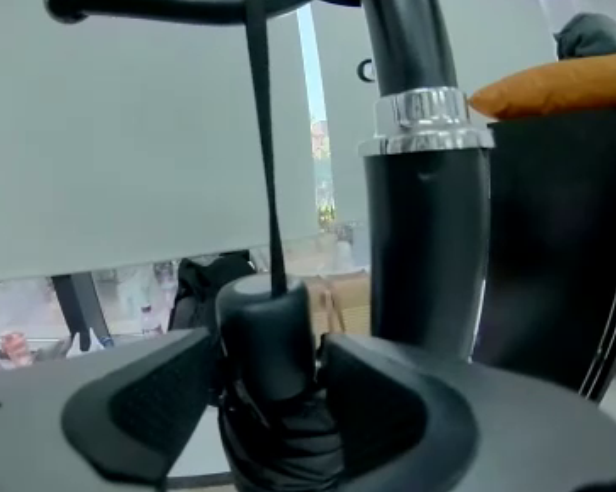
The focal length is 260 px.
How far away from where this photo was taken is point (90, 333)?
632 mm

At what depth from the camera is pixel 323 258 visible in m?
1.217

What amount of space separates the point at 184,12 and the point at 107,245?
2.414 ft

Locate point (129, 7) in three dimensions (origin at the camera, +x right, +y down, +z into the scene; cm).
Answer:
(-5.8, -7.9, 5.1)

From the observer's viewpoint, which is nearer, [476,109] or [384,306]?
[384,306]

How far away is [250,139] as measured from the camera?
0.636m

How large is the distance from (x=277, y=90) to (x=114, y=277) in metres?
1.029

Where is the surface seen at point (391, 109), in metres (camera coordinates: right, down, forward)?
(0.030, -0.047, 0.081)

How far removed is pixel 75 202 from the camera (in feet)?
1.711

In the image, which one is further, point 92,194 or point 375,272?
point 92,194

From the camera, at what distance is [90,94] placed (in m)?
0.457

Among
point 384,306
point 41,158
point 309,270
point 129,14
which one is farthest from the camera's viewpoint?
point 309,270

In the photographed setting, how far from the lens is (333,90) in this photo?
659 millimetres

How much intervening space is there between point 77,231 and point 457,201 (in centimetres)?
82.3

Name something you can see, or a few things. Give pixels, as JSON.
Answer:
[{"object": "umbrella", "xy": [280, 458]}]

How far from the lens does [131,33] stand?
44.4 cm

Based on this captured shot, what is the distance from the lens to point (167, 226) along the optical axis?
0.626 metres

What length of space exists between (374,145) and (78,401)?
11.2 centimetres
